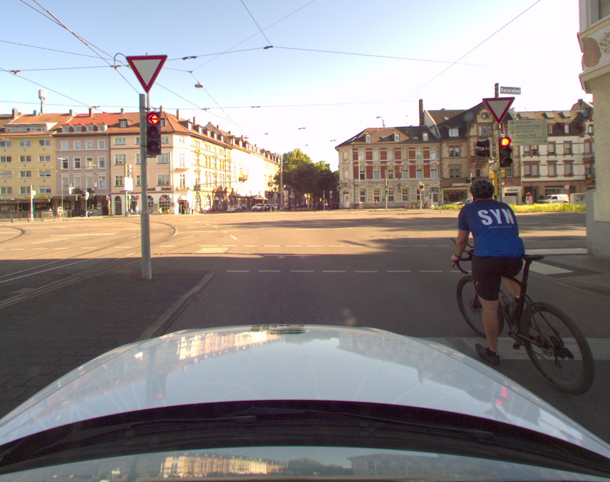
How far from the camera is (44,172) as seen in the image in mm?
53097

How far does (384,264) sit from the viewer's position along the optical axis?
8071 millimetres

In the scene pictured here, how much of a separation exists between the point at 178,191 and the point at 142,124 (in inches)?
2116

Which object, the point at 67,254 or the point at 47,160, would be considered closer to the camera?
the point at 67,254

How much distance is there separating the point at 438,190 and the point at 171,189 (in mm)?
46811

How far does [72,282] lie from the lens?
5.80 m

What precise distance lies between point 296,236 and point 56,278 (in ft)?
29.2

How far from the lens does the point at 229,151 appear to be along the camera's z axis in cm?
7278

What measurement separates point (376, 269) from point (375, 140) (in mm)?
54299

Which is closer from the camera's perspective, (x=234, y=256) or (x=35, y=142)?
(x=234, y=256)

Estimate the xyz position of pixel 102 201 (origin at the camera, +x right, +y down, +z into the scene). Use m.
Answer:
(-36.29, -6.88, 55.14)

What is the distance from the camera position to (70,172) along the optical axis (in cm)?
5338

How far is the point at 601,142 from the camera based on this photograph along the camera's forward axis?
786 centimetres

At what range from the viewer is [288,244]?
37.0ft

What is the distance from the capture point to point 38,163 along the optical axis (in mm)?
52708

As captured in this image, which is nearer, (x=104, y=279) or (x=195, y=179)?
(x=104, y=279)

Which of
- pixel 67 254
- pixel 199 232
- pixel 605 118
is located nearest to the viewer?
pixel 605 118

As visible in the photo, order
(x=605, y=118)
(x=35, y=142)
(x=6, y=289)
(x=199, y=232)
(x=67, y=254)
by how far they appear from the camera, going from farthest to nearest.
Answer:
(x=35, y=142)
(x=199, y=232)
(x=67, y=254)
(x=605, y=118)
(x=6, y=289)

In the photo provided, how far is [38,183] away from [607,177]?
232 feet

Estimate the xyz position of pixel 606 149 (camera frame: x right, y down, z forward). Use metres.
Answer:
(6.62, -2.05, 7.80)

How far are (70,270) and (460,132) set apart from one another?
63.9 m

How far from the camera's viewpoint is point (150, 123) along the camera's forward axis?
583 centimetres

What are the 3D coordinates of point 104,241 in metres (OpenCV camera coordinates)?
(-7.88, 0.04, 12.23)
